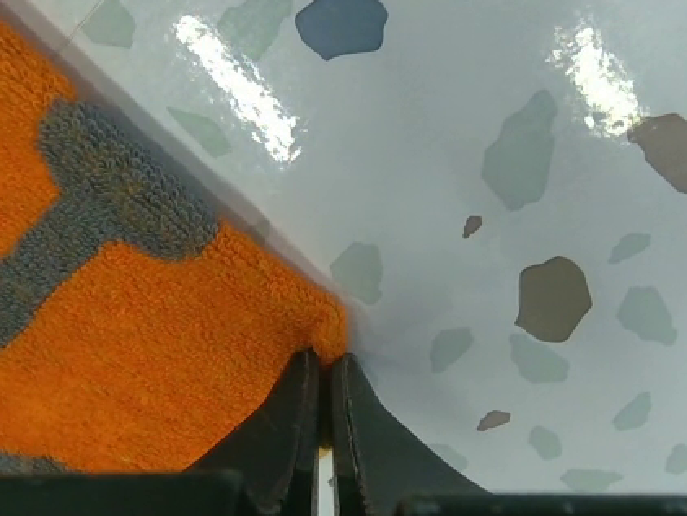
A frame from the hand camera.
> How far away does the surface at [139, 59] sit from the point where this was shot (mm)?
120
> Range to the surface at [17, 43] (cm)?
12.0
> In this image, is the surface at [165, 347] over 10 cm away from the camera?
Yes
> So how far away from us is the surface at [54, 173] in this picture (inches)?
5.1
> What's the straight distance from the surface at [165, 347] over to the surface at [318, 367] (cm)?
3.9
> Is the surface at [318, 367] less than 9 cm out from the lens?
No
